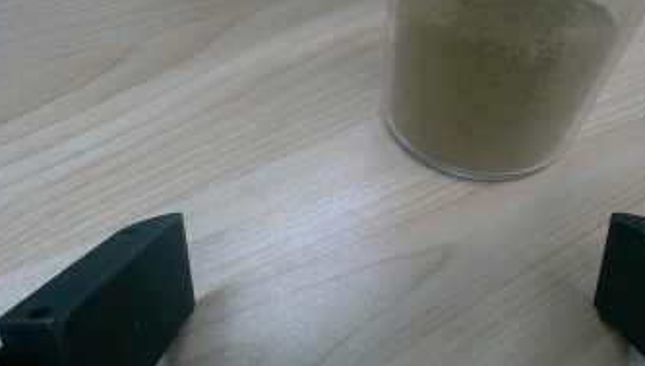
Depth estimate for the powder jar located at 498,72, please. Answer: Around 11.7 centimeters
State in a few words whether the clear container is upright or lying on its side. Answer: Standing upright
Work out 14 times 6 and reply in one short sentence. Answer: 14 times 6 is 84.
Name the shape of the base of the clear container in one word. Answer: Round
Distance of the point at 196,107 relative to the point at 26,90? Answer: Around 8.0 centimeters
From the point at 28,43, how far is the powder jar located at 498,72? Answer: Around 22.6 centimeters
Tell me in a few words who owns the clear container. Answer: Can't tell from the photo
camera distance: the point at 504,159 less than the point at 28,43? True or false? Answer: True
